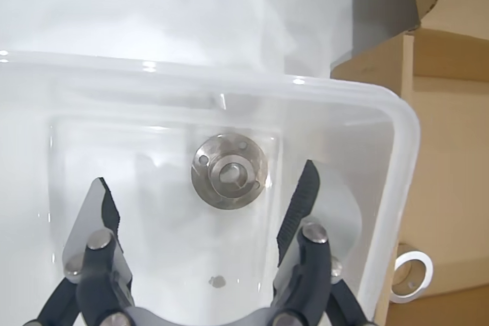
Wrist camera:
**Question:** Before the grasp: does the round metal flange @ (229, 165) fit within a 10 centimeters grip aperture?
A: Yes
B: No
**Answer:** A

